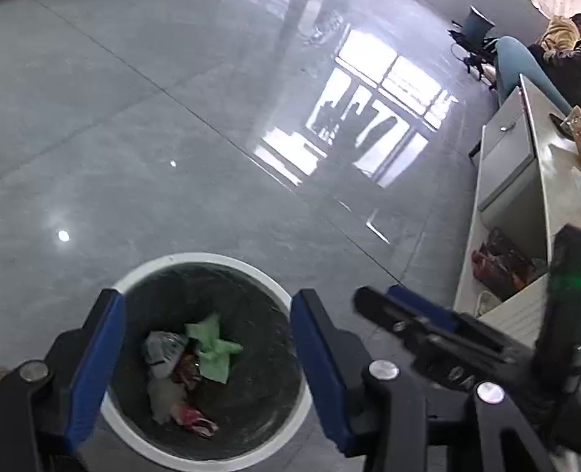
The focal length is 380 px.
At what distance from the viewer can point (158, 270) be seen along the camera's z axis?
16.11 inches

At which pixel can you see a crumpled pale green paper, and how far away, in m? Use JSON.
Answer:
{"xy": [214, 346], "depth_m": 0.523}

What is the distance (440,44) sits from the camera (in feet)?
7.897

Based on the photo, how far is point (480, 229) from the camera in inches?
37.77

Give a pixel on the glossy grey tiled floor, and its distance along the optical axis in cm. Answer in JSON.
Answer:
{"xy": [121, 126], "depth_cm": 83.5}

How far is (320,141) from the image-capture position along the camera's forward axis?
111.3 cm

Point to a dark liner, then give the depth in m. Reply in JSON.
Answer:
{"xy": [208, 451], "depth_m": 0.376}

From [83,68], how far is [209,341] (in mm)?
862

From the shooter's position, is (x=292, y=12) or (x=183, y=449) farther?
(x=292, y=12)

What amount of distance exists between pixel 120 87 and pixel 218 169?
0.374 m

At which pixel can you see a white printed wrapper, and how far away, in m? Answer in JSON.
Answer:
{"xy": [163, 351], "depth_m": 0.503}

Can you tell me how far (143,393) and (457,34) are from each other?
3365mm

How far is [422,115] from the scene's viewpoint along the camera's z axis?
5.008 feet

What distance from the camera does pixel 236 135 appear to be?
38.43 inches

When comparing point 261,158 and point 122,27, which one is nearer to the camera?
point 261,158

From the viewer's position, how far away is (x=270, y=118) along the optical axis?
1076mm

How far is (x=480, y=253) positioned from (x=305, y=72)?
2.882 feet

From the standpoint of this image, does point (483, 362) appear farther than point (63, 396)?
Yes

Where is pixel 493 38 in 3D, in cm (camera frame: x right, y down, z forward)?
(202.9, -173.8, 290.9)

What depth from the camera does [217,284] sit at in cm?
46.9

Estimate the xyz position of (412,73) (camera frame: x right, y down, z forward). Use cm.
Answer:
(66.3, -80.2, 177.9)
